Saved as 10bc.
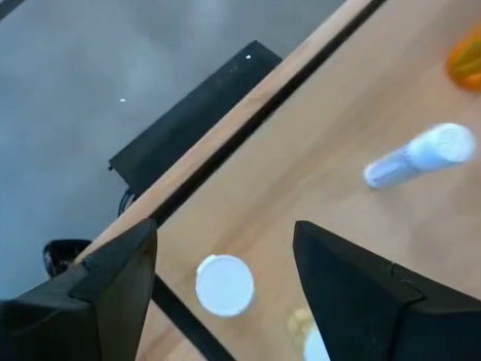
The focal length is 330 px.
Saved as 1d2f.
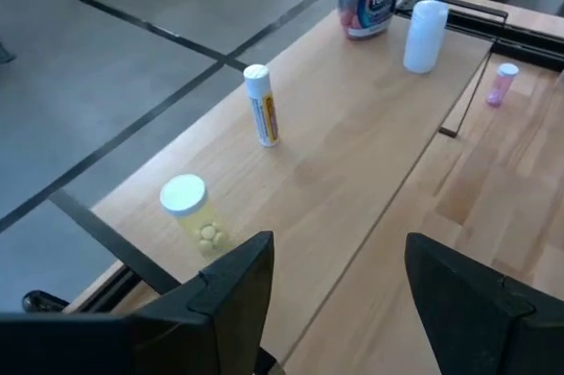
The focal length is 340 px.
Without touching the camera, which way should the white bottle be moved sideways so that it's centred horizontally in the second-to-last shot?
left
